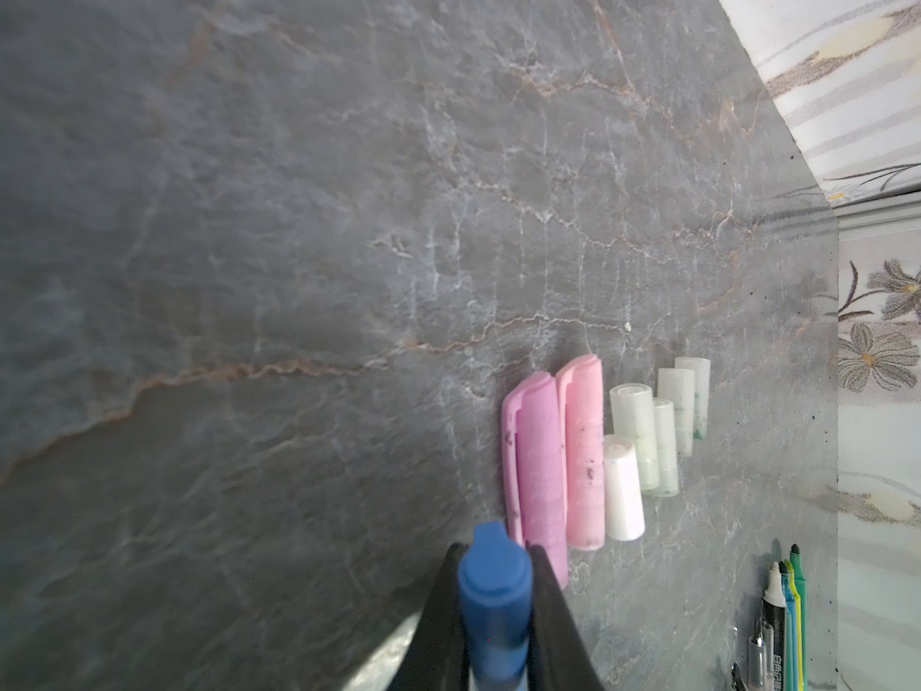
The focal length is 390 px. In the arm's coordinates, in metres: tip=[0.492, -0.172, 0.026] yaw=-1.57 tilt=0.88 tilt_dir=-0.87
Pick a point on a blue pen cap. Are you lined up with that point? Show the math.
Blue pen cap: at (495, 589)
Spot straight below the gripper: (464, 546)
Error right in the picture ≈ -0.021 m (measured in the arm's xy plane; from this camera angle, the point appears right of the landing spot)
Error up in the picture ≈ 0.010 m (measured in the arm's xy plane; from this camera angle, the point appears below the landing spot)
Picture right, in the arm's axes = (cos(yaw), sin(yaw)) = (cos(-1.57), sin(-1.57)) = (0.001, -1.000)
Picture up, in the arm's axes = (-sin(yaw), cos(yaw)) = (1.000, 0.001)
Move = error right × picture right + error up × picture up = -0.021 × (0.001, -1.000) + 0.010 × (1.000, 0.001) = (0.010, 0.021) m
Goal = tip + move = (0.492, -0.172) + (0.010, 0.021) = (0.502, -0.151) m
Length of the move = √(0.010² + 0.021²) = 0.023 m
Lined up (within 0.02 m)? 0.023 ≥ 0.02, so no
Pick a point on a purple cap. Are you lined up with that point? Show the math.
Purple cap: at (539, 461)
Spot straight below the gripper: (464, 546)
Error right in the picture ≈ 0.018 m
Error up in the picture ≈ 0.020 m
Picture right, in the arm's axes = (cos(yaw), sin(yaw)) = (cos(-1.57), sin(-1.57)) = (0.001, -1.000)
Picture up, in the arm's axes = (-sin(yaw), cos(yaw)) = (1.000, 0.001)
Move = error right × picture right + error up × picture up = 0.018 × (0.001, -1.000) + 0.020 × (1.000, 0.001) = (0.020, -0.018) m
Goal = tip + move = (0.492, -0.172) + (0.020, -0.018) = (0.512, -0.190) m
Length of the move = √(0.020² + (-0.018)²) = 0.027 m
Lined up (within 0.02 m)? 0.027 ≥ 0.02, so no
